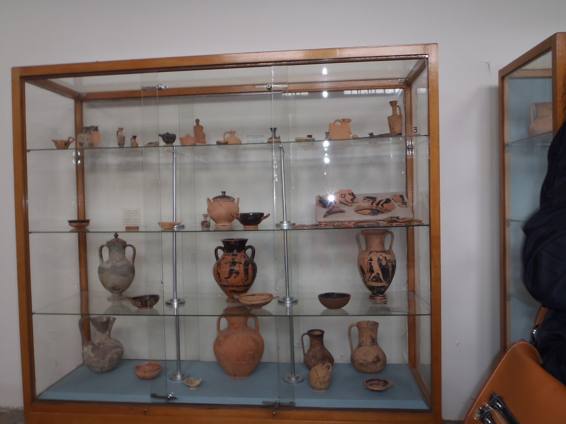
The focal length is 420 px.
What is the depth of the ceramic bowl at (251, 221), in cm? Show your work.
Endpoints: (232, 214), (269, 214)
Physical size ≈ 17.3 cm
Size in pixels = 269 − 232 = 37 px
Depth = focal length × physical size / size in pixels = 420 × 17.3 / 37 = 196.4 cm
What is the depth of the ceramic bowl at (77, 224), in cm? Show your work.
Endpoints: (68, 224), (89, 223)
Physical size ≈ 10.0 cm
Size in pixels = √((89 − 68)² + (224 − 223)²) = 21 px
Depth = focal length × physical size / size in pixels = 420 × 10.0 / 21 = 200.0 cm
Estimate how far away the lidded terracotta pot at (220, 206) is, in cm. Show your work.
Endpoints: (222, 191), (222, 226)
Physical size ≈ 16.5 cm
Size in pixels = 226 − 191 = 35 px
Depth = focal length × physical size / size in pixels = 420 × 16.5 / 35 = 198.0 cm
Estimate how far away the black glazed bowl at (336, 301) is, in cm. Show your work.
Endpoints: (318, 297), (350, 297)
Physical size ≈ 14.7 cm
Size in pixels = 350 − 318 = 32 px
Depth = focal length × physical size / size in pixels = 420 × 14.7 / 32 = 192.9 cm
